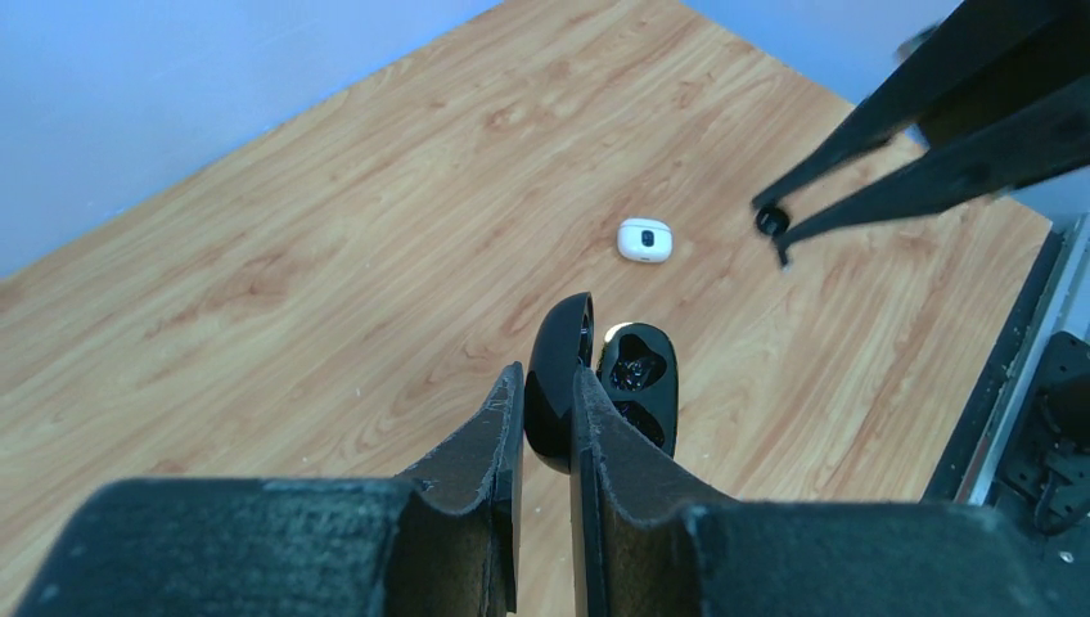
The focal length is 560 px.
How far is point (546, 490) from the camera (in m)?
0.437
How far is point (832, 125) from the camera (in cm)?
68.8
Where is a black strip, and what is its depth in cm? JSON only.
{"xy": [955, 459], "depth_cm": 48.9}
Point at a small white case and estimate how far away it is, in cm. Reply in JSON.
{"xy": [645, 237], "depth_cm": 54.3}
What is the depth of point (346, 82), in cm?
62.5
